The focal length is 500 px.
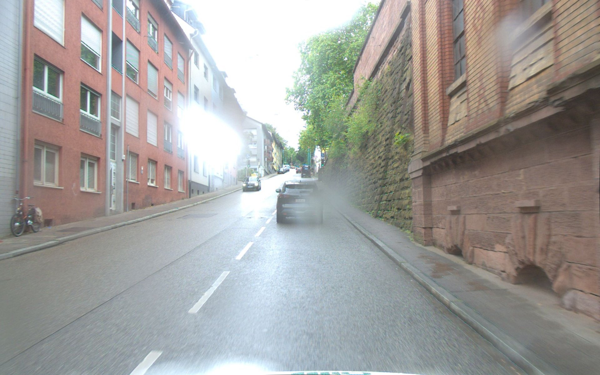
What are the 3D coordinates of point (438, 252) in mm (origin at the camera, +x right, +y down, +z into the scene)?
(2900, 1407, 10928)

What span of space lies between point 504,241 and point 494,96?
2244 mm

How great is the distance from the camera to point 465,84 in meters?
10.1

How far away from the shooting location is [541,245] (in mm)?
6656

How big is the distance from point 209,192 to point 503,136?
42246mm

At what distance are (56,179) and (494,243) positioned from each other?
1604 cm

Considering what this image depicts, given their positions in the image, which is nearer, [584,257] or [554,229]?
[584,257]

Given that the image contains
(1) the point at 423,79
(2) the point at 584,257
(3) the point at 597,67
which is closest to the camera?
(3) the point at 597,67

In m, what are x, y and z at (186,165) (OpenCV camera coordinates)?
(-9.02, -1.35, 38.54)

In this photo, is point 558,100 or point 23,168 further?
point 23,168

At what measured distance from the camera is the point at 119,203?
80.6 ft

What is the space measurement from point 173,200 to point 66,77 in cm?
1618

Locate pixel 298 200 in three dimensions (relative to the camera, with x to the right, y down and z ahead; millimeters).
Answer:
(-217, 561, 18620)

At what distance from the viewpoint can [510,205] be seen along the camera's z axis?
770cm

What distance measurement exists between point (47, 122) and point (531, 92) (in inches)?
631

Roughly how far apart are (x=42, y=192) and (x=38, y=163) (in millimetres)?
939

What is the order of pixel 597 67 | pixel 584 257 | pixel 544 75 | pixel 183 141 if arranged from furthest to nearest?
1. pixel 183 141
2. pixel 544 75
3. pixel 584 257
4. pixel 597 67

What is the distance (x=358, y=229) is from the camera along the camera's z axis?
17696 millimetres

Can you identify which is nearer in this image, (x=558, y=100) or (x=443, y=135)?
(x=558, y=100)

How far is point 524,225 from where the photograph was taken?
7.10 metres

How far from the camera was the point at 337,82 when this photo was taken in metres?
58.4

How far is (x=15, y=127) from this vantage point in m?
15.5

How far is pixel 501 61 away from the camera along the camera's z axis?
25.9 feet
